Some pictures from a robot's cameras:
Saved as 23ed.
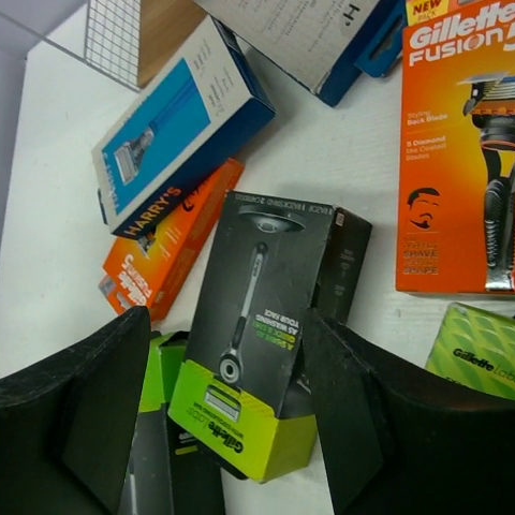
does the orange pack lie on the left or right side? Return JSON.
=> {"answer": "right"}
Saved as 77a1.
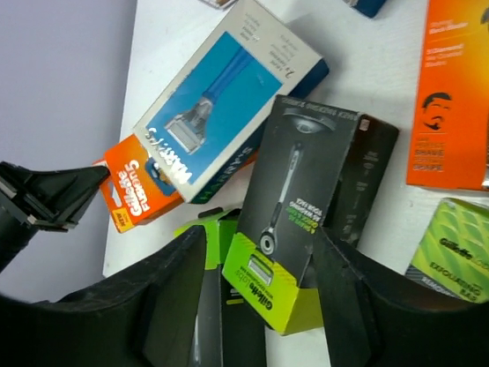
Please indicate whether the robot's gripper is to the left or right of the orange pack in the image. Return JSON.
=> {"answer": "right"}
